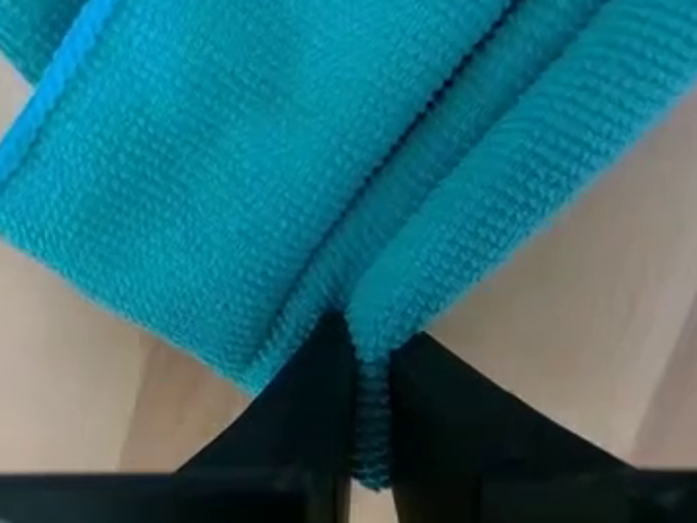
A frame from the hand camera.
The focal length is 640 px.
What is the depth value of the surface at (159,459)? Reply in plain English.

The distance between the camera and the surface at (159,459) comes out to 11.2 centimeters.

What is the depth value of the surface at (455,114)? Reply in plain English.

The distance between the camera and the surface at (455,114) comes out to 9.1 centimeters.

What is the depth value of the surface at (149,353)? Reply in plain English.

The distance between the camera and the surface at (149,353) comes out to 10.6 centimeters.

What is the depth value of the surface at (265,255)? Reply in plain English.

The distance between the camera and the surface at (265,255) comes out to 9.4 centimeters.

